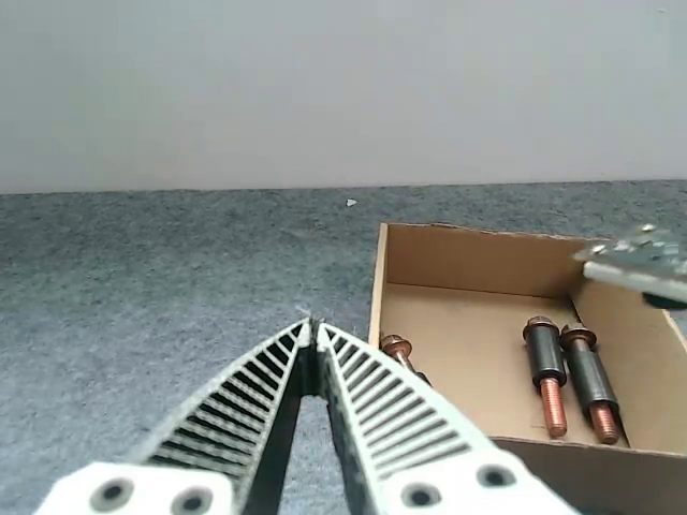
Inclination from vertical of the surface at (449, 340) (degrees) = 89
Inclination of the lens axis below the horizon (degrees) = 36
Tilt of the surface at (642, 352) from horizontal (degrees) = 70
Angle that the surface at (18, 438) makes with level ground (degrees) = 0
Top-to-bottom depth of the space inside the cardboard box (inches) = 2.0
